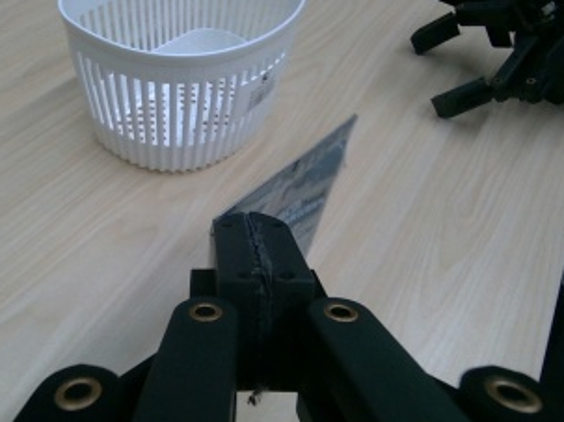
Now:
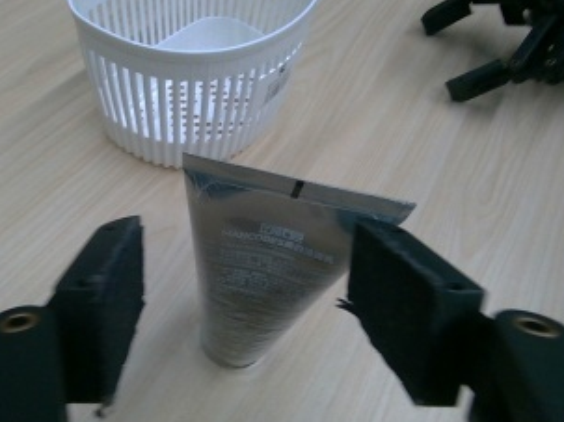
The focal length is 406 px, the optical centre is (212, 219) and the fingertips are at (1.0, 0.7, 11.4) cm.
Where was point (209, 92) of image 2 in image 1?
[191, 95]
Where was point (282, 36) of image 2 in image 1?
[263, 43]
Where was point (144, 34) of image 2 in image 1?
[136, 41]
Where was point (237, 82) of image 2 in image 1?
[218, 87]
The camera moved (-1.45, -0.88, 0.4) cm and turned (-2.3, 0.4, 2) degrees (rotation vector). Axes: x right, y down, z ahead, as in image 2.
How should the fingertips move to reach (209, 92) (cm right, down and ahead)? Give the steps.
In image 1: (191, 95)
Lens distortion: small
With the camera's turn undone = (191, 95) rotated by (2.3, -0.4, -2) degrees = (183, 78)
Disparity in x = 183 - 209 = -26 px
Pixels from centre = 183 - 212 = -29 px
Depth = (focal length * move right - pixels from centre * move ahead) / disparity = (406 * (-1.45) - (-29) * 0.4) / (-26) = (-588.7 - (-11.6)) / (-26) = -577.1 / (-26) = 22.2 cm
Right of the camera = (x - centre x) * depth / focal length = (209 - 212) * 22.2 / 406 = -0.2 cm
Down from the camera = (y - centre y) * depth / focal length = (92 - 219) * 22.2 / 406 = -6.9 cm
Offset = (right, down, depth) - fingertips = (-0.2, -6.9, 22.2) - (1.0, 0.7, 11.4) = (-1.2, -7.6, 10.8) cm
Between the fingers? no
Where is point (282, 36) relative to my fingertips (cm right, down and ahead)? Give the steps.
In image 1: (263, 43)
Lens distortion: small
With the camera's turn undone = (263, 43) rotated by (2.3, -0.4, -2) degrees = (254, 22)
Disparity in x = 254 - 282 = -28 px
Pixels from centre = 254 - 212 = 42 px
Depth = (focal length * move right - pixels from centre * move ahead) / disparity = (406 * (-1.45) - 42 * 0.4) / (-28) = (-588.7 - 16.8) / (-28) = -605.5 / (-28) = 21.6 cm
Right of the camera ~ 3.7 cm
Down from the camera ~ -9.9 cm
Offset = (right, down, depth) - fingertips = (3.7, -9.9, 21.6) - (1.0, 0.7, 11.4) = (2.7, -10.6, 10.2) cm
Between the fingers? no
